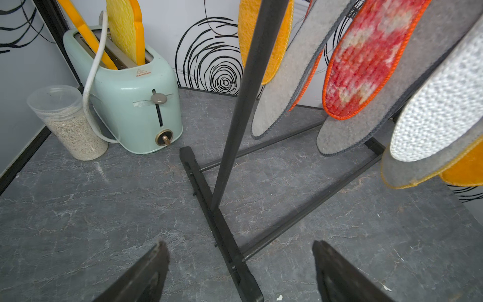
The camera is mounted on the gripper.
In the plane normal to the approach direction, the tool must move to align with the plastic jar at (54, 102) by 12 in left and 1 in up.
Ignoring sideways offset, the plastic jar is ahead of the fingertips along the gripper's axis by 8 in.
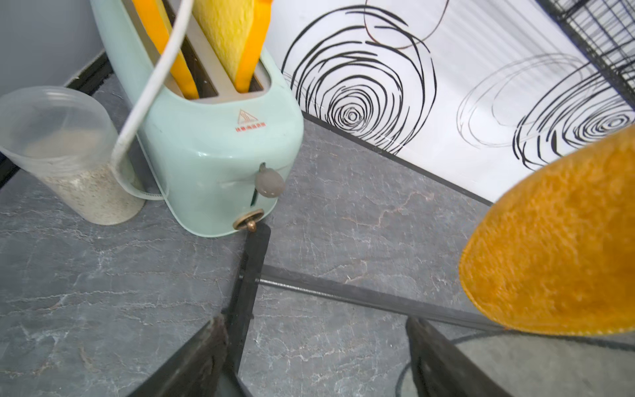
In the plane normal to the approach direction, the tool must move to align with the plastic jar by 7 in left and 2 in up.
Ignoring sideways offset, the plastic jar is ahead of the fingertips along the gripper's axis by 4 in.
